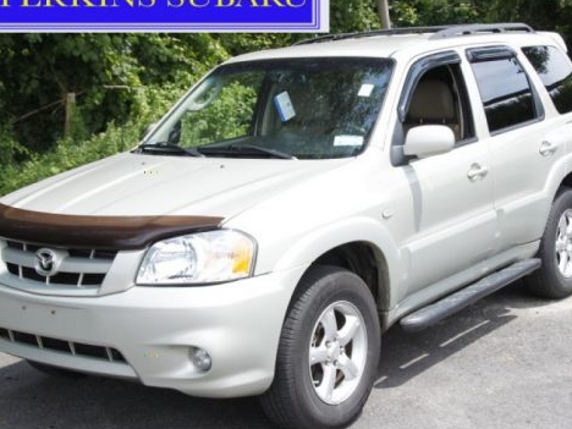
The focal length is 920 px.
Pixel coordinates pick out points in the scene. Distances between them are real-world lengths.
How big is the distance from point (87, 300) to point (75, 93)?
9.99 m

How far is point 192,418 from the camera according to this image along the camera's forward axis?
4.65 metres

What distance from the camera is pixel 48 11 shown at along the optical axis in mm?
12080

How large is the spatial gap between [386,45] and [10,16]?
26.4 feet

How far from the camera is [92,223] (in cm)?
405

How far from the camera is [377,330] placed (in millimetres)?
4557

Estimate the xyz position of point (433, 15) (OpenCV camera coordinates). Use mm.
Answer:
(2927, -3959, 18259)

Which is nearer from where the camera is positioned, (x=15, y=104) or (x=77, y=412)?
(x=77, y=412)

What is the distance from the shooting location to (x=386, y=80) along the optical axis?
199 inches

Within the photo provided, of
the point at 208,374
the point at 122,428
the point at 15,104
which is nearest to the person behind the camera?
the point at 208,374

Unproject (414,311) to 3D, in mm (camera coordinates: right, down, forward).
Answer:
(713, 534, 5067)

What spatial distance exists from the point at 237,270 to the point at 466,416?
1.49m

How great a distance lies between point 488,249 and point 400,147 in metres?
1.09

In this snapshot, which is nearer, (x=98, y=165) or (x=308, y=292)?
(x=308, y=292)

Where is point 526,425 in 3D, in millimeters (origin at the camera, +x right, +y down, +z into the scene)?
(1154, 1016, 4402)

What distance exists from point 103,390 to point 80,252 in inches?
51.5

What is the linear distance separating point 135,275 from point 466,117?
2542 millimetres

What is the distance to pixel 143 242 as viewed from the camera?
3897mm

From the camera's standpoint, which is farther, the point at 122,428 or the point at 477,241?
the point at 477,241

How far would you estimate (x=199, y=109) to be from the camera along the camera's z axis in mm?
5698

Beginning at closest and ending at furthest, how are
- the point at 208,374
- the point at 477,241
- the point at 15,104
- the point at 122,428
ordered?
the point at 208,374 < the point at 122,428 < the point at 477,241 < the point at 15,104

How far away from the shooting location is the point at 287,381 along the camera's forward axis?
4043 mm

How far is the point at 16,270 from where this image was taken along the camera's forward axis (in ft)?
14.2
